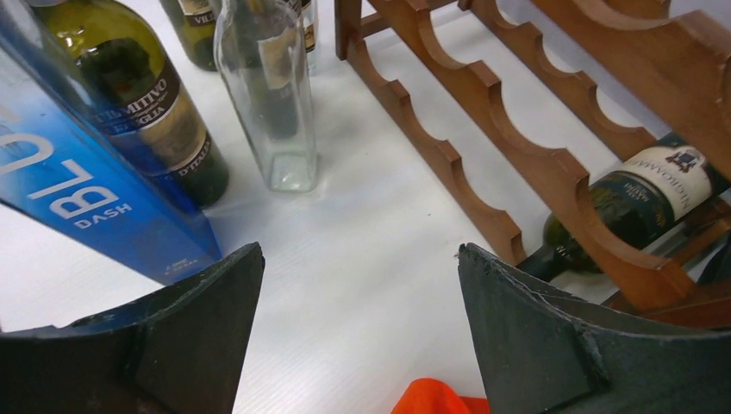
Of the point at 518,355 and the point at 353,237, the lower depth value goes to the point at 518,355.
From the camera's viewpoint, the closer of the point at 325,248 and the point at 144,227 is the point at 144,227.
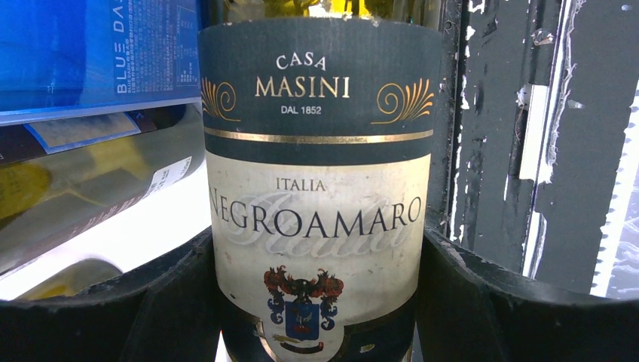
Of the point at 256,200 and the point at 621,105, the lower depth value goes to the point at 256,200.
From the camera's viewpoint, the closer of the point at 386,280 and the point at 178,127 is the point at 386,280.
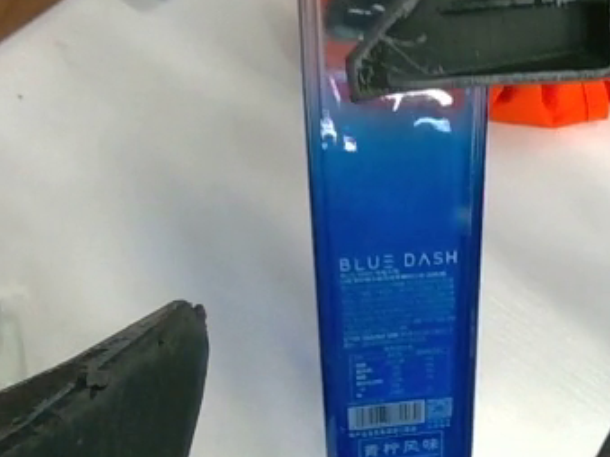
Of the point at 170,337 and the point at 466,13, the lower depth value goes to the point at 170,337.
